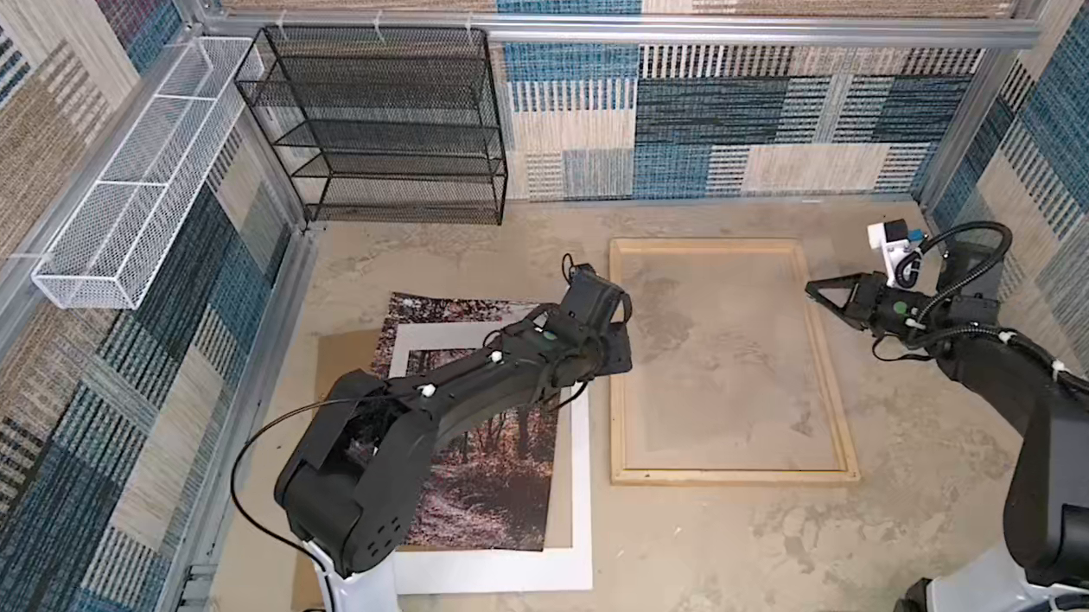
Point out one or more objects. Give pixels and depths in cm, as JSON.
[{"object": "autumn forest photo print", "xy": [501, 500], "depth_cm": 88.4}, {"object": "white photo mat board", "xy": [564, 562], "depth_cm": 83.4}, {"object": "black wire mesh shelf", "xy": [373, 124], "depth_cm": 112.7}]
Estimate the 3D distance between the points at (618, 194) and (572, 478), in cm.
57.5
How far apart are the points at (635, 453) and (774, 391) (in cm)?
24.0
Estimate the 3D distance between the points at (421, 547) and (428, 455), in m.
0.412
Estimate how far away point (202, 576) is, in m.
0.852
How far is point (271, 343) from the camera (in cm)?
107.7
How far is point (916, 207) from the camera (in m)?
1.249
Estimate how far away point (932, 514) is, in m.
0.868
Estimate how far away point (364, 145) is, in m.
1.161
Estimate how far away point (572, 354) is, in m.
0.704
